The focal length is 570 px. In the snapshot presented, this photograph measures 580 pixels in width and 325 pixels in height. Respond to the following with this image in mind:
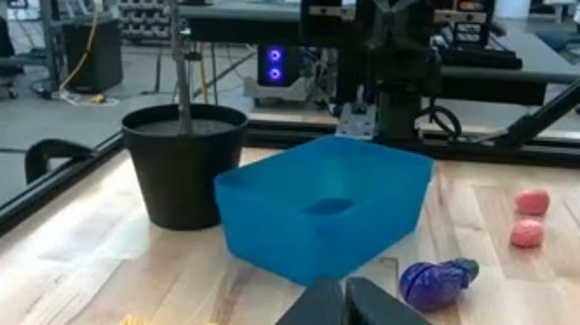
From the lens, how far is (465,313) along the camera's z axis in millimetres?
435

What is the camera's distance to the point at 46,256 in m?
0.497

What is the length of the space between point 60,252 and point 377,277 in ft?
0.939

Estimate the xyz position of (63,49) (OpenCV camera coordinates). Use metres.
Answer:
(-1.743, -0.864, 4.397)

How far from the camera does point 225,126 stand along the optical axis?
0.589m

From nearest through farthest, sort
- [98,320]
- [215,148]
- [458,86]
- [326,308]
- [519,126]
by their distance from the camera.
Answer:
[326,308] → [98,320] → [215,148] → [519,126] → [458,86]

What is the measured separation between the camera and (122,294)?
44.2 cm

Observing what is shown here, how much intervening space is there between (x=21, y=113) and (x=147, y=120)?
3665mm

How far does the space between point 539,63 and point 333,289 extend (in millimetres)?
1162

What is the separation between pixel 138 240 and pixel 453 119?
48.4cm

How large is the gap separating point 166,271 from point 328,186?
0.229 m

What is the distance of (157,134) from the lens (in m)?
0.588

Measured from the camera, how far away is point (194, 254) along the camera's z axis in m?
0.513

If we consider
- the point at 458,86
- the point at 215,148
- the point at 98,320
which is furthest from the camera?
the point at 458,86

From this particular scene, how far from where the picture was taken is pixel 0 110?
12.919 feet

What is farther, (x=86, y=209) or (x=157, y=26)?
(x=157, y=26)

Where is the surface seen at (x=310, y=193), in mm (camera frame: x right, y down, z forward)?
(23, 36, 625)

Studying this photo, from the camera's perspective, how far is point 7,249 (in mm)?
510

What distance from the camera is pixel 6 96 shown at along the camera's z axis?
14.051 ft

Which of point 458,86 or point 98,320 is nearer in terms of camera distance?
point 98,320

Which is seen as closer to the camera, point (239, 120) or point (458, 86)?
point (239, 120)

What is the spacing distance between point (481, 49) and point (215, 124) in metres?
0.710

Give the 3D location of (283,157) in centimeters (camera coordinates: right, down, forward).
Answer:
(-0.7, -0.4, 58.7)
